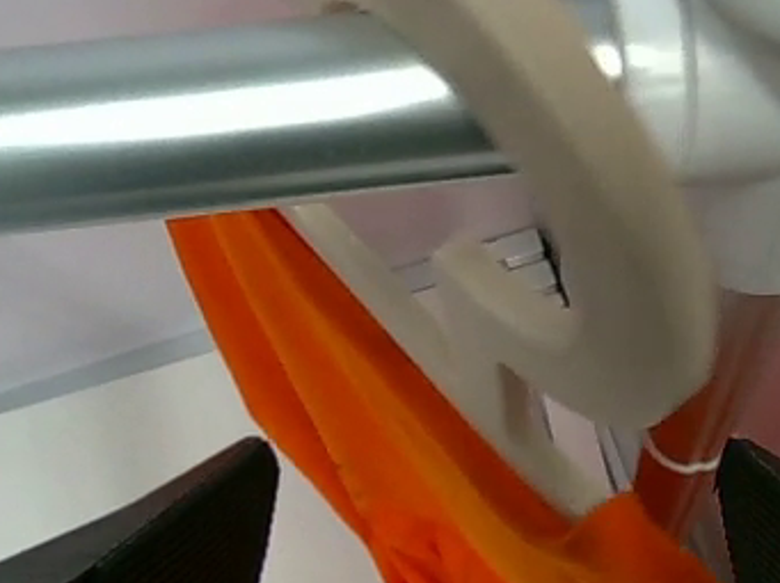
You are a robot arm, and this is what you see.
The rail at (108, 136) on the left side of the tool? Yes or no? yes
